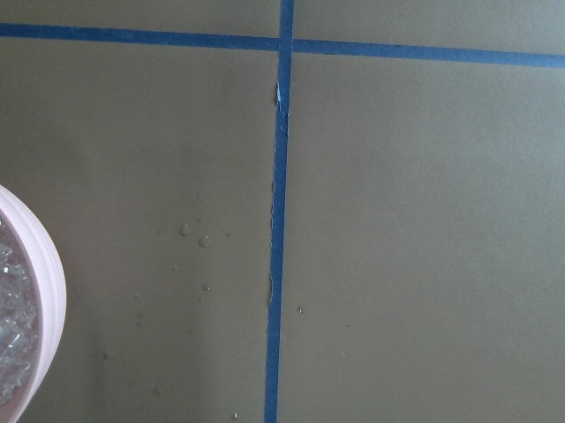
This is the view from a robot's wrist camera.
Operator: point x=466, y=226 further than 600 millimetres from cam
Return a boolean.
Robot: false
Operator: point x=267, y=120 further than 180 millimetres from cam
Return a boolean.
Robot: true
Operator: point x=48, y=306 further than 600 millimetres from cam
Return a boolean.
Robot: false
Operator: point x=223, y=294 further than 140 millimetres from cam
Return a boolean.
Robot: true
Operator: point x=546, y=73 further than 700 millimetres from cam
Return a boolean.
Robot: false
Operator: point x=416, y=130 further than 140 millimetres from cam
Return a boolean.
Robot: true
